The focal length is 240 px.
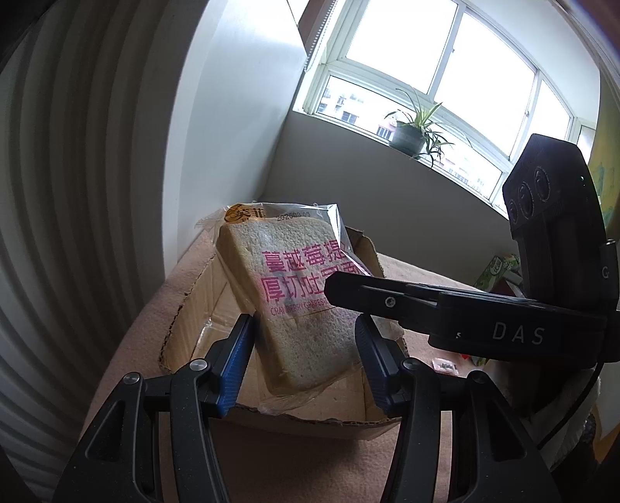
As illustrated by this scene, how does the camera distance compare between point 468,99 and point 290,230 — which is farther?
point 468,99

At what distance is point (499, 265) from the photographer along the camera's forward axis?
0.870 m

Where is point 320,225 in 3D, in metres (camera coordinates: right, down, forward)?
(0.010, -0.020, 0.151)

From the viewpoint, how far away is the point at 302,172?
80.4 centimetres

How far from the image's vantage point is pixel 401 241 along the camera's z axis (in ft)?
3.016

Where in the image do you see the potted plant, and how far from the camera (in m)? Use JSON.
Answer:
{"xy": [411, 136], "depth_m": 0.750}

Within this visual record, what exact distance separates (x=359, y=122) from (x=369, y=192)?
837mm

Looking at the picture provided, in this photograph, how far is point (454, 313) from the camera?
6.2cm

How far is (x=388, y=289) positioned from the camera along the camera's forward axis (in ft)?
0.351

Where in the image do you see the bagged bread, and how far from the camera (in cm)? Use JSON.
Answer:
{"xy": [298, 306], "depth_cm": 11.7}

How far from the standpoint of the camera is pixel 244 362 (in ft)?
0.302

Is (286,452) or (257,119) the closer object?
(286,452)

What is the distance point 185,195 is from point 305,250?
0.614ft

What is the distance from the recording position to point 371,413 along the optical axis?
165 mm

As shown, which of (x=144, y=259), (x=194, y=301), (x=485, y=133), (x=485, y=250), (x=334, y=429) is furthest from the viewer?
(x=485, y=133)

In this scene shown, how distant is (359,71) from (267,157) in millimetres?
1066

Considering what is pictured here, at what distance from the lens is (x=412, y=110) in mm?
1232

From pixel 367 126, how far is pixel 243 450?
1645mm

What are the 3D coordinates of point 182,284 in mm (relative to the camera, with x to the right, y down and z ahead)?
(-138, 31, 242)
